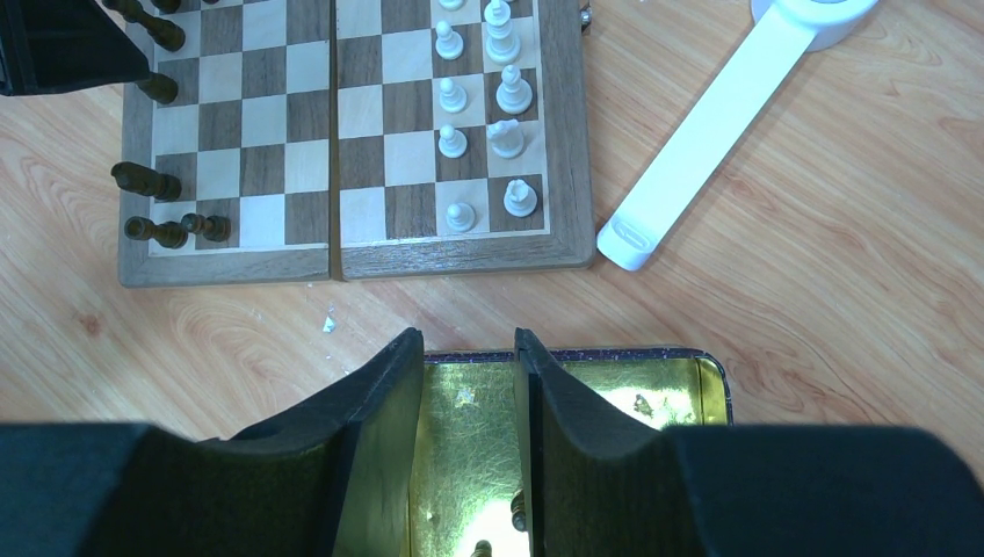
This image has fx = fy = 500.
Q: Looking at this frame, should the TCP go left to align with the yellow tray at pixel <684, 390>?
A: No.
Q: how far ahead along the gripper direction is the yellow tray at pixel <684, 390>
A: Approx. 1.9 inches.
